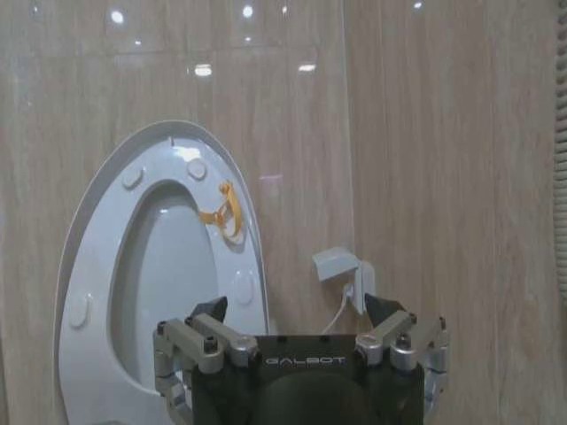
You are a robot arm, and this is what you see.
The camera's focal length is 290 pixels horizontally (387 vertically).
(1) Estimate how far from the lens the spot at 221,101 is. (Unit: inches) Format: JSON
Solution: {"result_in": 33.1}
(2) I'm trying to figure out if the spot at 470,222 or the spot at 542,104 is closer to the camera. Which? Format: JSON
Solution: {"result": "spot at 542,104"}
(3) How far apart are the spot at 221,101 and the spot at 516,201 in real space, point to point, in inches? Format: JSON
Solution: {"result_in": 28.4}
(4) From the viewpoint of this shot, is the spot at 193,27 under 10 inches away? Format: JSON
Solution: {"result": false}
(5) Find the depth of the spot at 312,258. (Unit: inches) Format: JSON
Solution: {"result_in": 34.8}
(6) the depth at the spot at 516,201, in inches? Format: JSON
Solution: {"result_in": 13.0}
